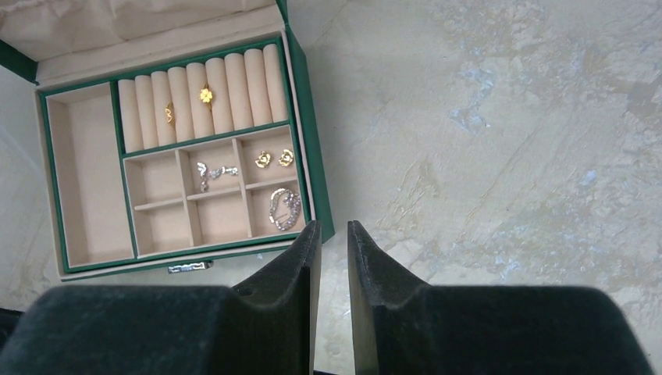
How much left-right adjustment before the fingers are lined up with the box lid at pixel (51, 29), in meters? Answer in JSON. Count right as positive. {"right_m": -0.213}
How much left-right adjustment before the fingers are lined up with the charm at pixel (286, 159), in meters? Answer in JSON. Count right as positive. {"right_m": -0.040}
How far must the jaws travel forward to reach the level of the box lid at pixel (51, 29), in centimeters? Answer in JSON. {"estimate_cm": 17.2}
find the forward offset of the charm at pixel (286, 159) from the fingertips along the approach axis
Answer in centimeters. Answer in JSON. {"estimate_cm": 11.0}
